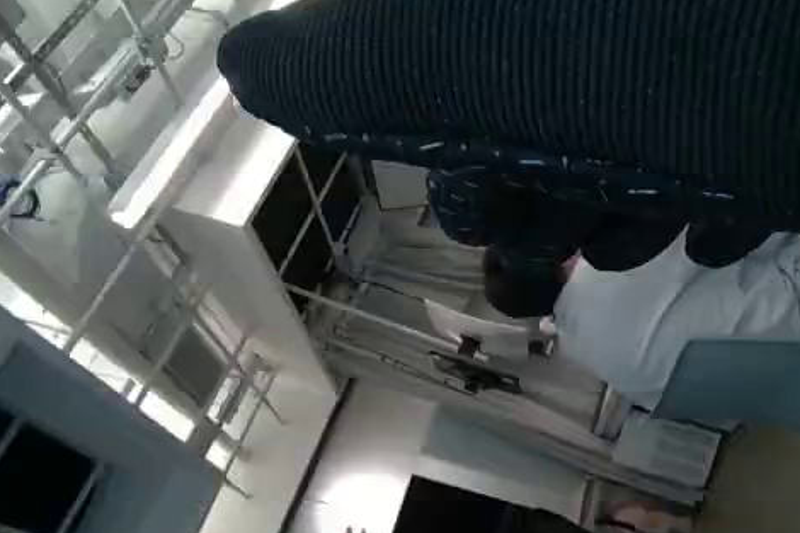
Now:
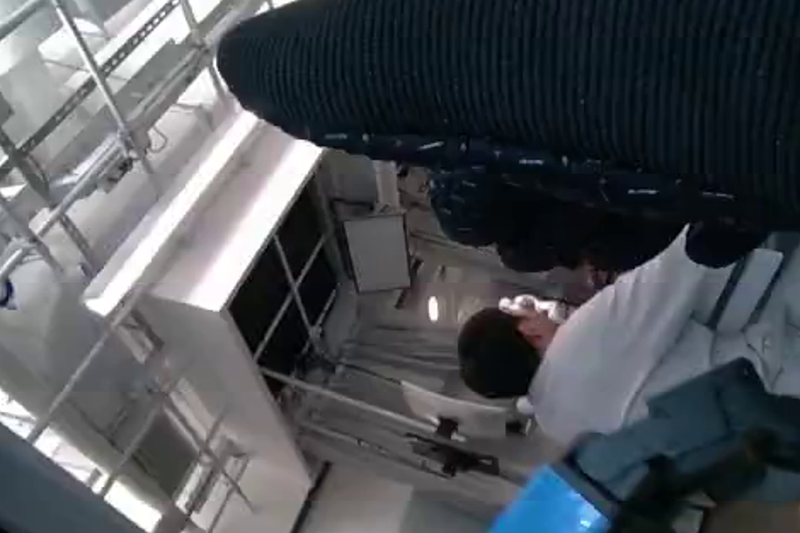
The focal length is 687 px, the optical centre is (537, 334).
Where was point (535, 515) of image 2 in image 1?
moved
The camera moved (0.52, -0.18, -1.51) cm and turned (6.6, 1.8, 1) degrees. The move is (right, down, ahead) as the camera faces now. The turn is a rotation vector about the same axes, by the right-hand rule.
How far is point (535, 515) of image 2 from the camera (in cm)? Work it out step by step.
Same point in image 1: it moved, so can't triangulate
Depth ~ 21.5 cm
